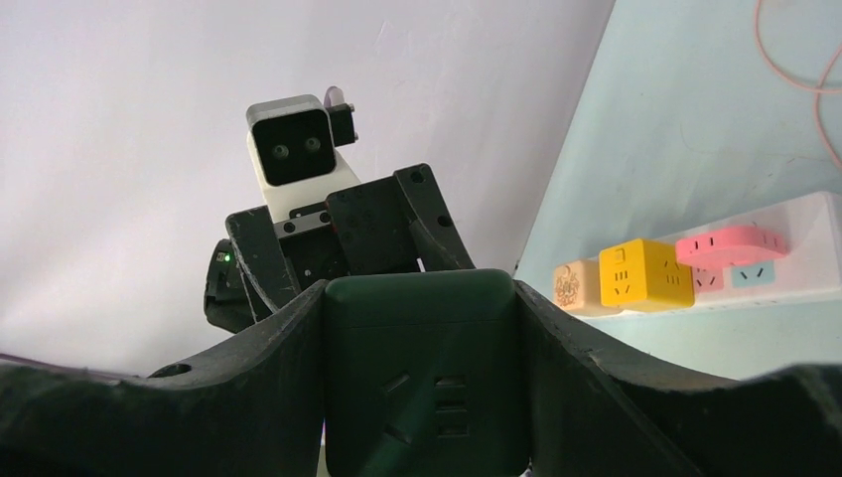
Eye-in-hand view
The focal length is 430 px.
the pink plug at pixel [741, 245] distance along gripper axis (cm) = 11.6
side shift to align with the pink plug at pixel [741, 245] (cm) = right by 23.8
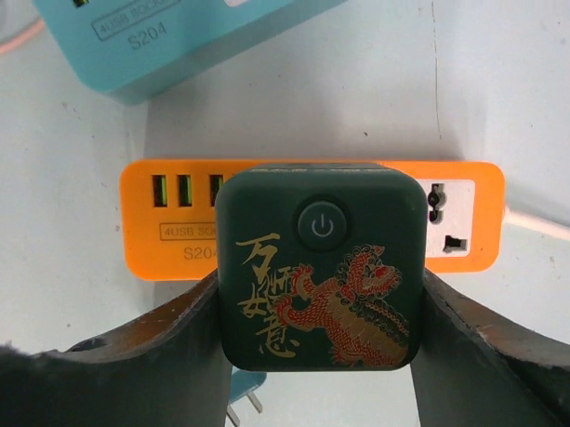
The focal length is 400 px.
the teal power strip at pixel [137, 44] distance along gripper axis (cm) = 5.0
side shift to align with the teal power strip at pixel [137, 44] (cm) = left by 6.2
